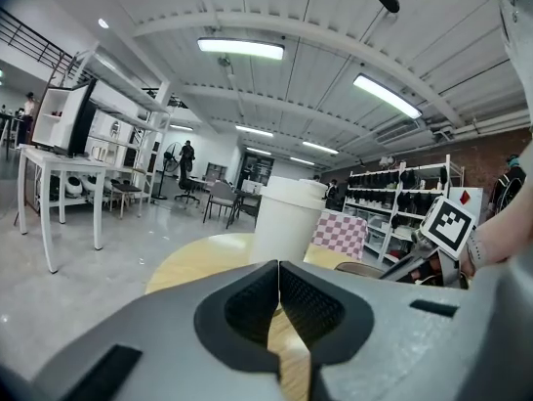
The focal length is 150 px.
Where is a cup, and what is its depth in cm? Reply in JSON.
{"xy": [288, 220], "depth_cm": 16.3}
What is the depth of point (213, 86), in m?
2.938
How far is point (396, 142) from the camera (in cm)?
287.3
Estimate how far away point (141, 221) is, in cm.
159.9
